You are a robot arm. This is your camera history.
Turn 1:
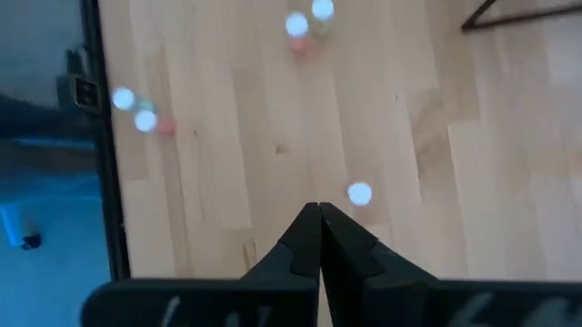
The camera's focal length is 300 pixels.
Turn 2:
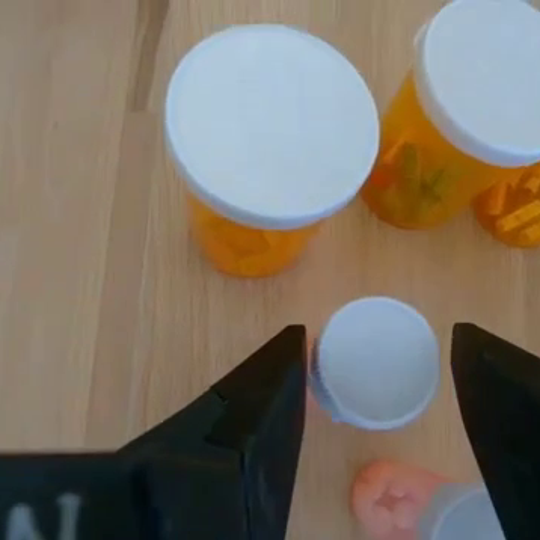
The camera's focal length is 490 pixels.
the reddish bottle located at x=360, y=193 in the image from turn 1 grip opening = 3 centimeters.
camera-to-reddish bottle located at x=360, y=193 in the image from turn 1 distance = 34 centimeters.
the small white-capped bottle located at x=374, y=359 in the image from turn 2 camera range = 10 centimeters.
